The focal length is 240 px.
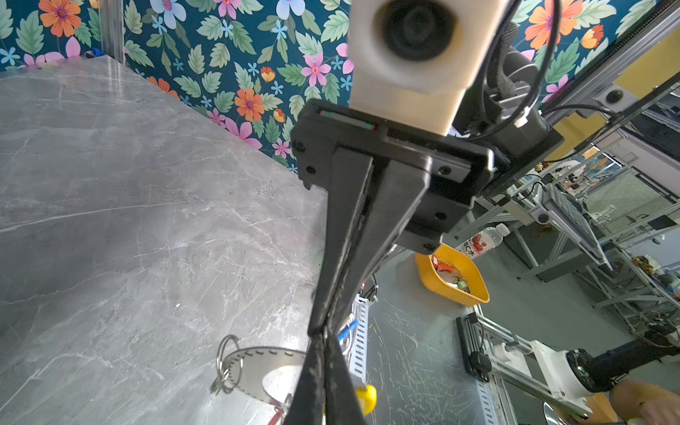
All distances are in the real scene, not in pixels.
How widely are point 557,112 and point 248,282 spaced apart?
2.503 feet

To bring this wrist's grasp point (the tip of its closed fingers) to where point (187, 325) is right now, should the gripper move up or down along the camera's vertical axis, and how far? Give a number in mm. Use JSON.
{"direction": "down", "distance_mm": 108}

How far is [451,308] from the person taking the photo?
71.9 cm

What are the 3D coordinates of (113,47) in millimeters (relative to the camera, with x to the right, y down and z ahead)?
(-563, -417, 628)

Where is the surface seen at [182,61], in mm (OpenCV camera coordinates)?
(-390, -392, 645)

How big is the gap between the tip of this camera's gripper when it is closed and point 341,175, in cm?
7.3

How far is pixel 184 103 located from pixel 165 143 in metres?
0.246

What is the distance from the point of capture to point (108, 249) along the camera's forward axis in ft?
1.218

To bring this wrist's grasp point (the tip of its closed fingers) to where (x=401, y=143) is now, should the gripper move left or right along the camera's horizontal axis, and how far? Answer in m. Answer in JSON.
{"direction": "right", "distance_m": 0.039}

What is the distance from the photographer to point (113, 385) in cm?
29.3

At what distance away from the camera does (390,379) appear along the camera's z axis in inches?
19.14

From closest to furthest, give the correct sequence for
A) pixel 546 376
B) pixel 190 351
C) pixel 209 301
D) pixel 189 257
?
pixel 190 351, pixel 209 301, pixel 189 257, pixel 546 376

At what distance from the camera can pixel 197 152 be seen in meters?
0.575

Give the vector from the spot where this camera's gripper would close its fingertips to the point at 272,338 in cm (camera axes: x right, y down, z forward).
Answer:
(-9.4, 15.2, 32.7)

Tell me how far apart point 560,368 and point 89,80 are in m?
1.449

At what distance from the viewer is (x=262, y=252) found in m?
0.506

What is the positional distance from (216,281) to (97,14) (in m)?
0.690

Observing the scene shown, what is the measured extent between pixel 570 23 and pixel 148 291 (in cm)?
89.8

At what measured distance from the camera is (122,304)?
1.120 feet

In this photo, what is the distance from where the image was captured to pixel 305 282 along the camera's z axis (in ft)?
1.692

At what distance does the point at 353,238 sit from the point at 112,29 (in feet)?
2.863

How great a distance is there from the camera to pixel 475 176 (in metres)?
0.123

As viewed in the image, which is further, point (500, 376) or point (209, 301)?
point (500, 376)

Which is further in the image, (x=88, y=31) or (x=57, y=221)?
(x=88, y=31)

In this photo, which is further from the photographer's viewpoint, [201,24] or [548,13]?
[201,24]

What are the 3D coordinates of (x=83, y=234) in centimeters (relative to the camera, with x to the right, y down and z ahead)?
(-37.4, 2.8, 36.5)

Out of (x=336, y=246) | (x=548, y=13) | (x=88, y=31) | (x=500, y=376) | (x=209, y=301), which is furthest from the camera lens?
(x=500, y=376)
